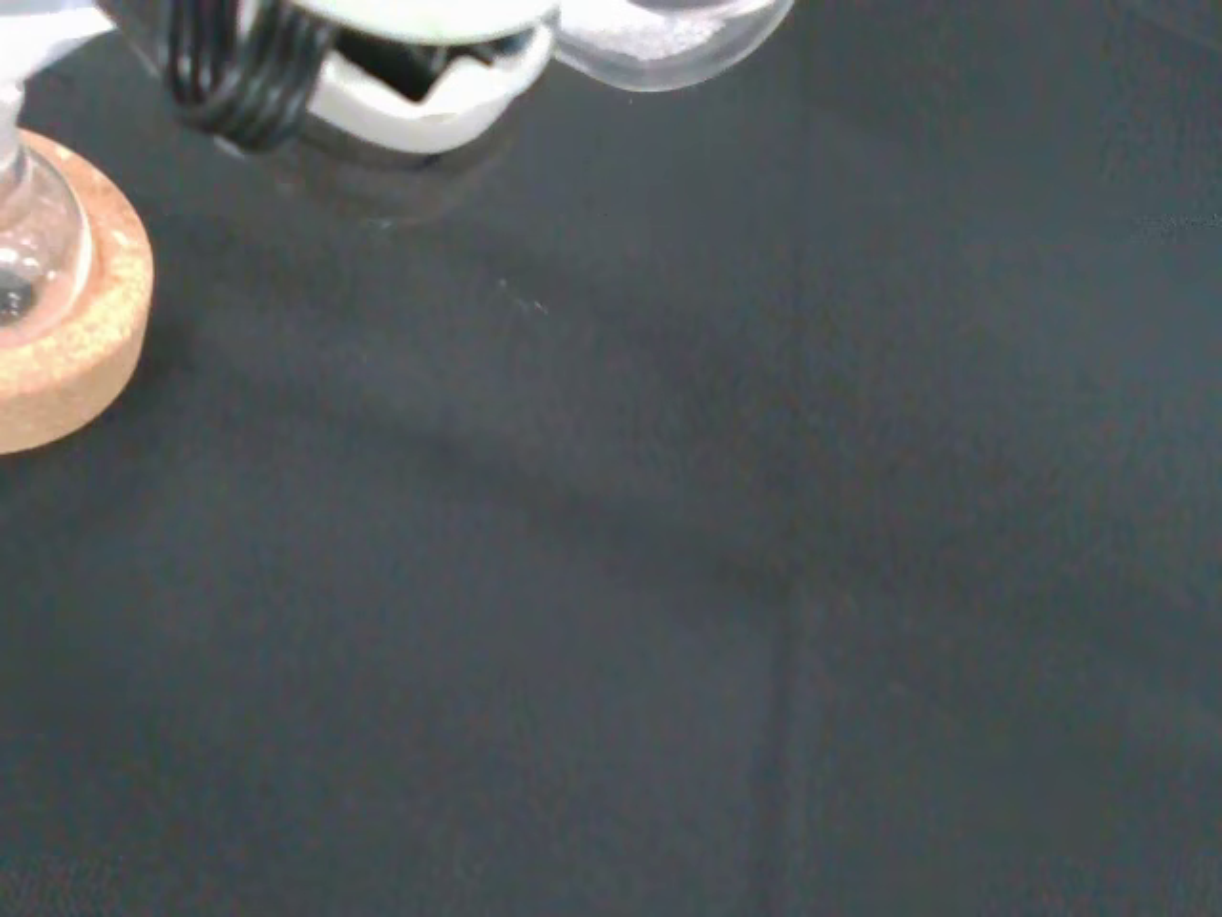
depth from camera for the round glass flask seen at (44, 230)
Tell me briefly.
Roughly 270 mm.
